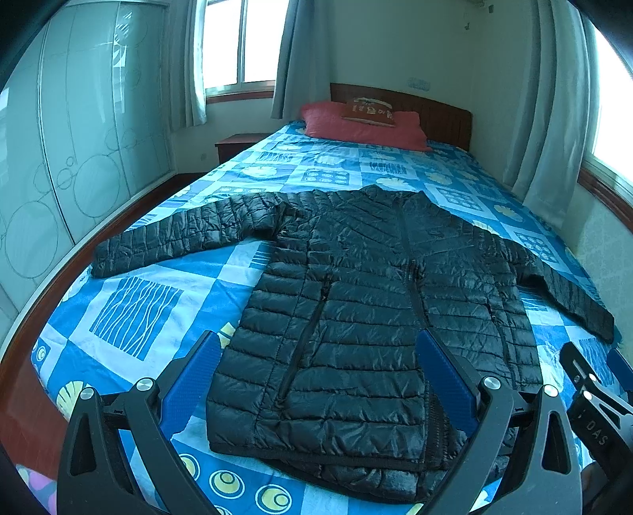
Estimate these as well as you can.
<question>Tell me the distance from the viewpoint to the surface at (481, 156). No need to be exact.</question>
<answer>Around 127 cm</answer>
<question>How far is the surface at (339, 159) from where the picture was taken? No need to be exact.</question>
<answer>Around 96 cm</answer>
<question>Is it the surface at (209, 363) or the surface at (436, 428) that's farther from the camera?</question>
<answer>The surface at (436, 428)</answer>
